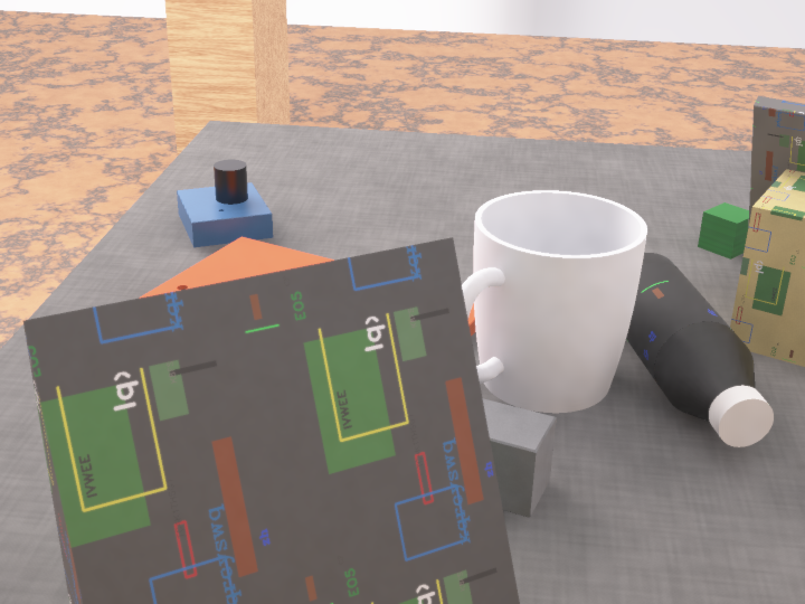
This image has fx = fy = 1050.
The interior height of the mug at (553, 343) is 3.8 in.
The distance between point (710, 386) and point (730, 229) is 10.1 in.
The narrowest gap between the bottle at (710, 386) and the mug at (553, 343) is 0.4 in.
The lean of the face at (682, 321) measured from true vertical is 66°.
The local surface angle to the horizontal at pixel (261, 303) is 64°.
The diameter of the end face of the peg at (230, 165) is 1.0 in.
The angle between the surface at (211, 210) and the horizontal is 0°.
